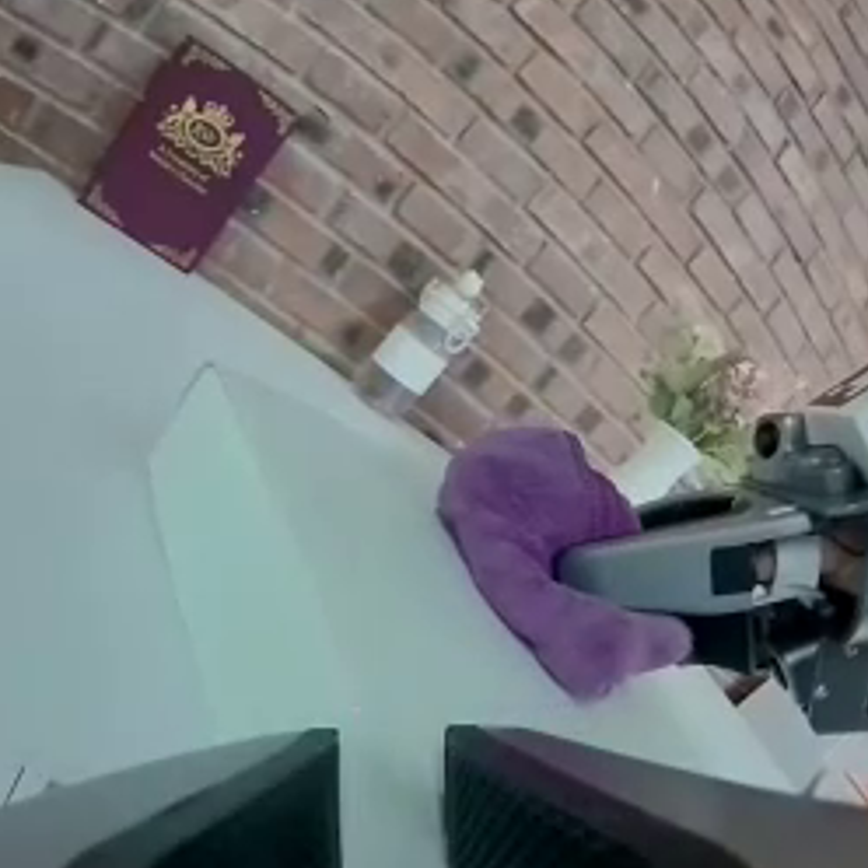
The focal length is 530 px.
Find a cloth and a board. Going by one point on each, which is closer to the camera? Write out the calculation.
Cloth: at (547, 547), depth ~ 21.5 cm
Board: at (285, 600), depth ~ 13.9 cm
Depths: 13.9 < 21.5
Closer: board
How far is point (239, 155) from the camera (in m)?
0.522
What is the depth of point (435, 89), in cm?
55.6
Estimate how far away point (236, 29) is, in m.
0.492
